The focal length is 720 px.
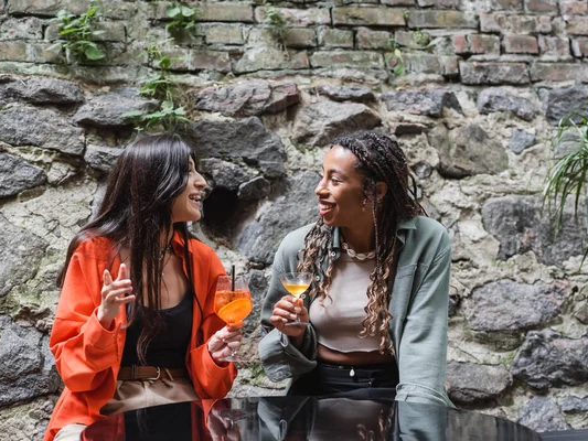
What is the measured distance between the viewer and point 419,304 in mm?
2073

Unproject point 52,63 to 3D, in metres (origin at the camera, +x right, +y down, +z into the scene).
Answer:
(-0.89, -0.58, 2.64)

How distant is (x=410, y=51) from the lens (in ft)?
9.59

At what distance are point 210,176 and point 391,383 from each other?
1031 millimetres

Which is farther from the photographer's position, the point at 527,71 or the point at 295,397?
the point at 527,71

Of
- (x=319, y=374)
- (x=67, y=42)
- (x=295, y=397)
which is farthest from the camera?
(x=67, y=42)

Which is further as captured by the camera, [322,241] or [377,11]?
[377,11]

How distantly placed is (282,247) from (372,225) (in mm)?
303

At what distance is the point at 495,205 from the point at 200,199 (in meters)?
1.26

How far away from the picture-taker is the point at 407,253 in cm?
213

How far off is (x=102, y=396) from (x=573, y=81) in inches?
88.5

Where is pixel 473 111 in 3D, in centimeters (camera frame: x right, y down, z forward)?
(73, -44, 293)

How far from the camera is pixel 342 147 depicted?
2.17m

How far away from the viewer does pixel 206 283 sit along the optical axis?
221 cm

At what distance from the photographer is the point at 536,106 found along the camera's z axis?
296cm

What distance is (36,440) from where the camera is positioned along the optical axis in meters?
2.42

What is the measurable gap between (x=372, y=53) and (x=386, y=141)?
2.67ft

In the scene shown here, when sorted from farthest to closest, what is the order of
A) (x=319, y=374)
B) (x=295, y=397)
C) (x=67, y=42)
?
(x=67, y=42) > (x=319, y=374) > (x=295, y=397)

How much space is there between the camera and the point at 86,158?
258 cm

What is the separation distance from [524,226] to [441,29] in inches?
34.3

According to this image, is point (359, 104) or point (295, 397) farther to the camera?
point (359, 104)

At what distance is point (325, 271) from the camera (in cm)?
220

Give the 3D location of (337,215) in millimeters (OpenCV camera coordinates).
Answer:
(127, -15, 2123)
